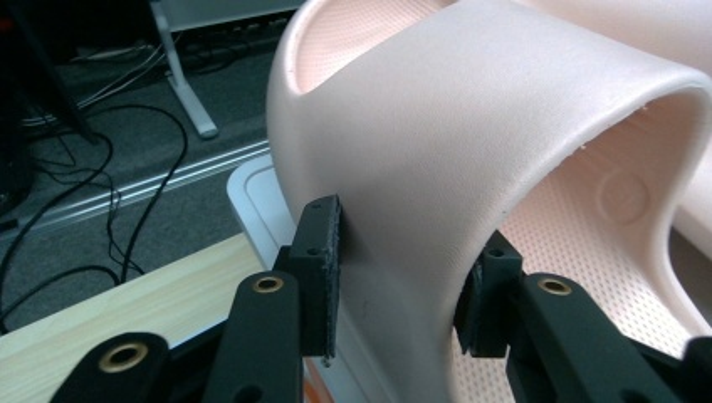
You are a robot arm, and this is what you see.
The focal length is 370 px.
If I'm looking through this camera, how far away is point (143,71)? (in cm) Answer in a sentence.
The distance from the camera to point (143,71) is 165.0 centimeters.
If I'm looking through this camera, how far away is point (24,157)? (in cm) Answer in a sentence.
The distance from the camera to point (24,157) is 126.4 centimeters.
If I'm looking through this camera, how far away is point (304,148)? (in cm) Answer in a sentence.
The distance from the camera to point (304,148) is 13.9 centimeters.
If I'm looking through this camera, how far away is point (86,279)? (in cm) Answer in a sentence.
The distance from the camera to point (86,279) is 106.2 centimeters.
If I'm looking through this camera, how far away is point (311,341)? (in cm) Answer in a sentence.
The distance from the camera to point (311,341) is 7.9 centimeters.
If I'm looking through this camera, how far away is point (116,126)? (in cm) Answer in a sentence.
The distance from the camera to point (116,126) is 144.6 centimeters.
